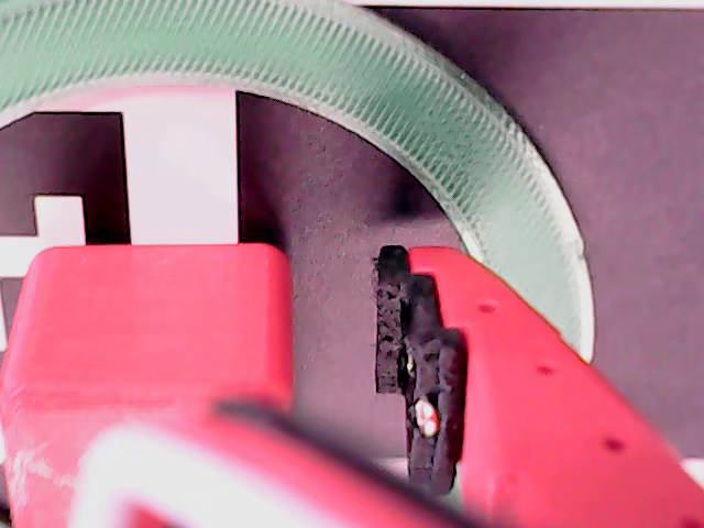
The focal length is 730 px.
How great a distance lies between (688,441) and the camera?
0.07m

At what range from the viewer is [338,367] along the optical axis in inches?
2.74

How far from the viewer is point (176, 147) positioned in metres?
0.06

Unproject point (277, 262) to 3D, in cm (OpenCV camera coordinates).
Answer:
(-0.8, 0.0, 6.1)

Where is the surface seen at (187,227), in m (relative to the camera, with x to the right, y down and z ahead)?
(-0.017, -0.003, 0.063)

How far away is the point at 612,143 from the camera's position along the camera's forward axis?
62 mm

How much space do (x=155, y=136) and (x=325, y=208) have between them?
1.6 cm

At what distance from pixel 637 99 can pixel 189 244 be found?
0.133 feet

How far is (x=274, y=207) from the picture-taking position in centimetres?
6.3

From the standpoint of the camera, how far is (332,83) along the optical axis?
2.29 inches

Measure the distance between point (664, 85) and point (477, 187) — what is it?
1.8 centimetres

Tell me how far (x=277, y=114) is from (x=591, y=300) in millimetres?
33

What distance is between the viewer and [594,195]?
0.06 metres

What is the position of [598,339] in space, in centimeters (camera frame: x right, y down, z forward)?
(2.1, 0.8, 6.9)

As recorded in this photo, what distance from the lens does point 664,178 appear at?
63 mm

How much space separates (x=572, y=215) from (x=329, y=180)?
0.071 ft

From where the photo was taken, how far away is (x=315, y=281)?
0.07 metres
